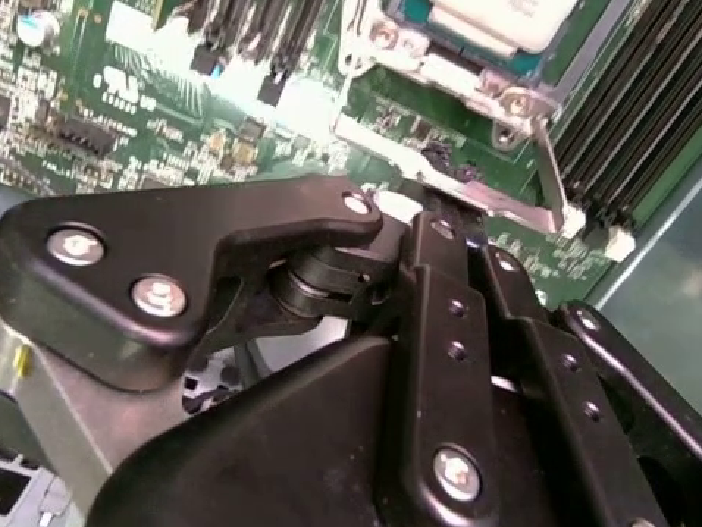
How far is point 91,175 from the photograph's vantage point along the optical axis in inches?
8.28

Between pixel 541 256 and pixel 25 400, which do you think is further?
pixel 541 256

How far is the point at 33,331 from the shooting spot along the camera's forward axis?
0.072 meters

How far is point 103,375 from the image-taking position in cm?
7.1

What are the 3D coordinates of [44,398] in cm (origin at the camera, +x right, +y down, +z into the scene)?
(-3.6, 1.6, 7.2)

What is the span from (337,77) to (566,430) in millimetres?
138

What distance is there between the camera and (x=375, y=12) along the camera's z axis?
16.8 centimetres

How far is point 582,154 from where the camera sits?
0.621ft

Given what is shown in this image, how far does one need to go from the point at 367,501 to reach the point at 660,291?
16.1cm

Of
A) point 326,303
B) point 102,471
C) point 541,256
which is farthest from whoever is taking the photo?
point 541,256

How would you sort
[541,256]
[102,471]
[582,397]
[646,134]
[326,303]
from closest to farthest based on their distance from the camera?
[102,471], [582,397], [326,303], [646,134], [541,256]

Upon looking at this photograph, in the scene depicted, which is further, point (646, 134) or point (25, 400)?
point (646, 134)

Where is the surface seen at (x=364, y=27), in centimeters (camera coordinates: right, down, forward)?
(0.4, -7.0, 17.0)

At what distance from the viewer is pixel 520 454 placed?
0.080 m

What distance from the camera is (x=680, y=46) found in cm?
16.7

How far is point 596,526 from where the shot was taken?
0.065m

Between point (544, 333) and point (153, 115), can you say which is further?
point (153, 115)

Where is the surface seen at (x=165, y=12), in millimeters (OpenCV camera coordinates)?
(-48, -65, 150)

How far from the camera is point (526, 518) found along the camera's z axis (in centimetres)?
7.1

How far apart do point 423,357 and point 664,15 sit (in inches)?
5.81

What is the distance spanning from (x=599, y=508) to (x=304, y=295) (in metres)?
0.064

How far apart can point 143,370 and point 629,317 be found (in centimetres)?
17.7

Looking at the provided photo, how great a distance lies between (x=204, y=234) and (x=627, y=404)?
7.9 centimetres
